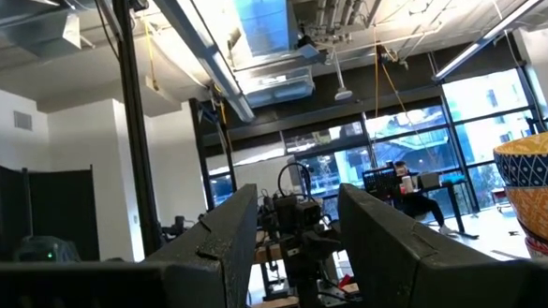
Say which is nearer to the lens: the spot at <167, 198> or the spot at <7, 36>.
the spot at <7, 36>
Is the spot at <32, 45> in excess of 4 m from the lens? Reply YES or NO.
NO
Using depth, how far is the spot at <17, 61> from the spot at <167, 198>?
about 2.15 m
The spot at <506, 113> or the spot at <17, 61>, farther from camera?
the spot at <506, 113>
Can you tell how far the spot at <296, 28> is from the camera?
about 3.29 m
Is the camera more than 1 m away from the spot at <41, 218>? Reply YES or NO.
YES
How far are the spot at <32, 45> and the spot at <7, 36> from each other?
about 0.17 m
